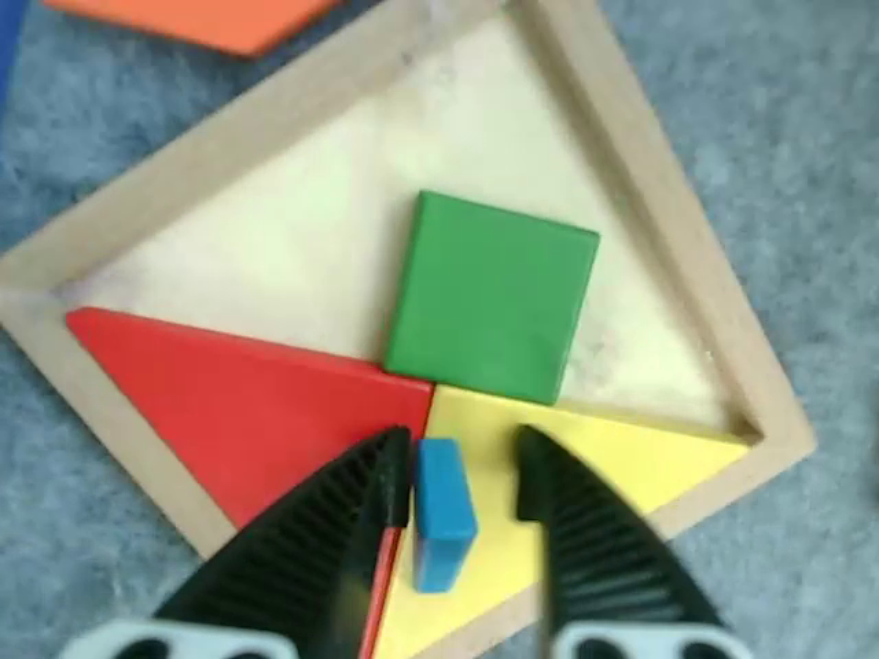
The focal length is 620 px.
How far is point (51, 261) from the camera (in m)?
0.111
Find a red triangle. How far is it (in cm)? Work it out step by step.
Position in the image: (254, 415)
Endpoints: (219, 506), (253, 339)
Size in pixels = sqrt((253 - 219)^2 + (506 - 339)^2) = 170 px
Physical size: about 3.4 cm
Distance = focal length * physical size / size in pixels = 620 * 3.4 / 170 = 12.4 cm
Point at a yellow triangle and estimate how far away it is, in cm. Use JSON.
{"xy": [651, 463], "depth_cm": 13.1}
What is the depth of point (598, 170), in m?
0.122
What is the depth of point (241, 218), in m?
0.118
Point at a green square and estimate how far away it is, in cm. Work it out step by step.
Position in the image: (492, 288)
Endpoints: (468, 387), (510, 212)
Size in pixels = sqrt((510 - 468)^2 + (387 - 212)^2) = 180 px
Physical size: about 3.5 cm
Distance = focal length * physical size / size in pixels = 620 * 3.5 / 180 = 12.1 cm
